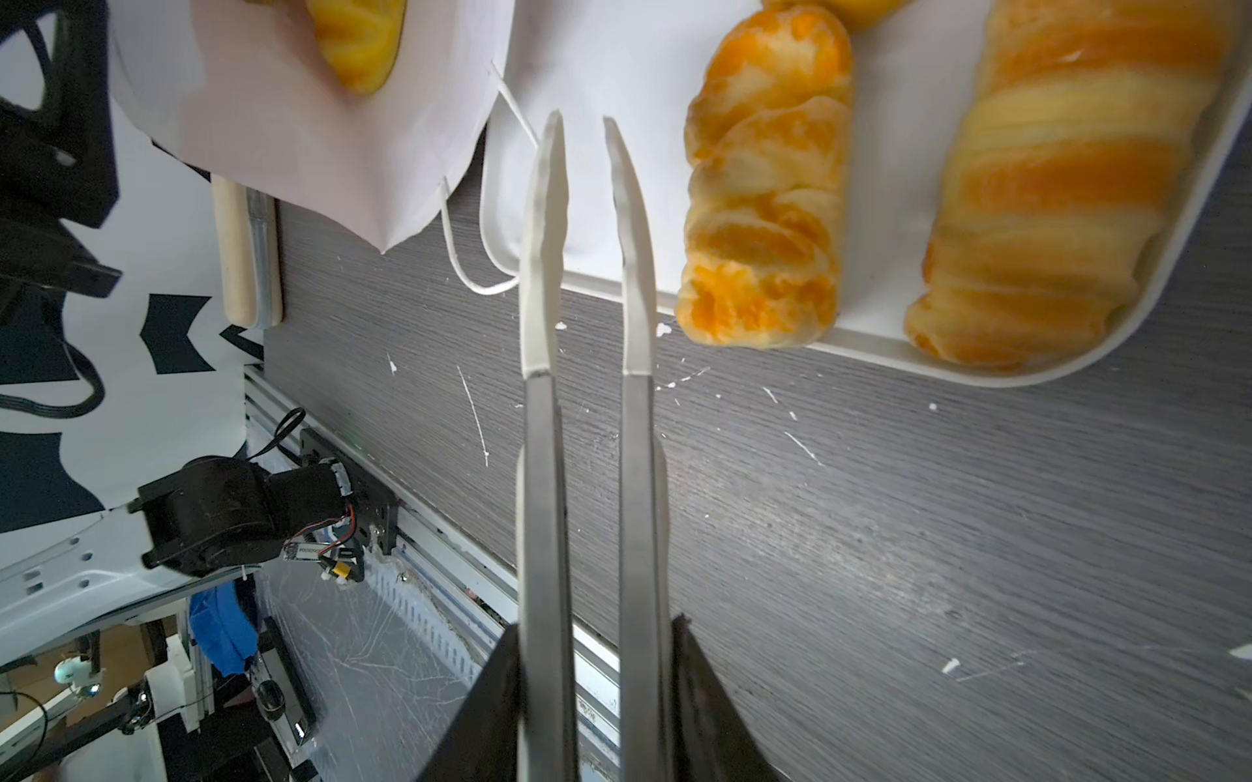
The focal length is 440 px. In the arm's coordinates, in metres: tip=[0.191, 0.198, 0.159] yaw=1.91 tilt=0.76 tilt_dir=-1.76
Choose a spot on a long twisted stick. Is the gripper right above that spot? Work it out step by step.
Long twisted stick: at (1064, 189)
Spot straight below the gripper: (788, 479)
Offset right in the image ≈ 0.078 m
Offset up in the image ≈ 0.100 m
Image right, in the arm's axes = (cos(yaw), sin(yaw)) = (cos(1.91), sin(1.91)) = (-0.333, 0.943)
Image up, in the arm's axes = (-sin(yaw), cos(yaw)) = (-0.943, -0.333)
Move = offset right × image right + offset up × image up = 0.078 × (-0.333, 0.943) + 0.100 × (-0.943, -0.333) = (-0.120, 0.040) m
New position = tip + move = (0.191, 0.198) + (-0.120, 0.040) = (0.071, 0.238) m
Length of the move = √((-0.120)² + 0.040²) = 0.126 m
Lined up (within 0.02 m)? 0.126 ≥ 0.02, so no
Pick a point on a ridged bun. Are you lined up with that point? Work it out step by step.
Ridged bun: at (359, 40)
Spot straight below the gripper: (788, 479)
Offset right in the image ≈ -0.264 m
Offset up in the image ≈ 0.247 m
Image right, in the arm's axes = (cos(yaw), sin(yaw)) = (cos(1.91), sin(1.91)) = (-0.333, 0.943)
Image up, in the arm's axes = (-sin(yaw), cos(yaw)) = (-0.943, -0.333)
Move = offset right × image right + offset up × image up = -0.264 × (-0.333, 0.943) + 0.247 × (-0.943, -0.333) = (-0.145, -0.331) m
New position = tip + move = (0.191, 0.198) + (-0.145, -0.331) = (0.046, -0.133) m
Length of the move = √((-0.145)² + (-0.331)²) = 0.361 m
Lined up (within 0.02 m)? 0.361 ≥ 0.02, so no
